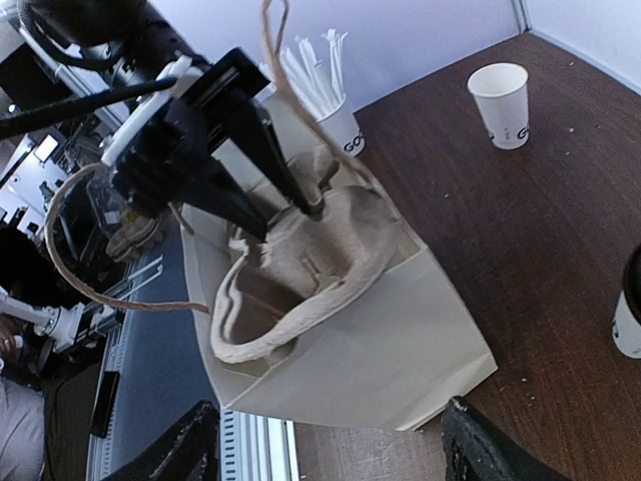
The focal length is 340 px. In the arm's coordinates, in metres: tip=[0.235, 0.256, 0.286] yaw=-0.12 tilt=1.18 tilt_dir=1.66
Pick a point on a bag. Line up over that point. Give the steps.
Bag: at (382, 361)
Where the gripper would land: (459, 452)
Gap right in the image ≈ -0.012 m
Gap up in the image ≈ 0.050 m
Image right, in the arm's axes = (cos(yaw), sin(yaw)) = (cos(-0.12), sin(-0.12)) = (0.993, -0.120)
Image up, in the arm's axes = (-sin(yaw), cos(yaw)) = (0.120, 0.993)
Move = gap right × image right + gap up × image up = -0.012 × (0.993, -0.120) + 0.050 × (0.120, 0.993) = (-0.006, 0.051) m
Goal = tip + move = (0.235, 0.256) + (-0.006, 0.051) = (0.229, 0.307) m
Length of the move = √((-0.006)² + 0.051²) = 0.051 m
Lined up to begin with (within 0.02 m)? 0.051 ≥ 0.02, so no
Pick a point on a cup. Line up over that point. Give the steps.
Cup: at (493, 99)
Where the gripper would land: (459, 452)
Gap right in the image ≈ 0.167 m
Gap up in the image ≈ 0.377 m
Image right, in the arm's axes = (cos(yaw), sin(yaw)) = (cos(-0.12), sin(-0.12)) = (0.993, -0.120)
Image up, in the arm's axes = (-sin(yaw), cos(yaw)) = (0.120, 0.993)
Move = gap right × image right + gap up × image up = 0.167 × (0.993, -0.120) + 0.377 × (0.120, 0.993) = (0.211, 0.354) m
Goal = tip + move = (0.235, 0.256) + (0.211, 0.354) = (0.446, 0.610) m
Length of the move = √(0.211² + 0.354²) = 0.412 m
Lined up to begin with (within 0.02 m)? 0.412 ≥ 0.02, so no
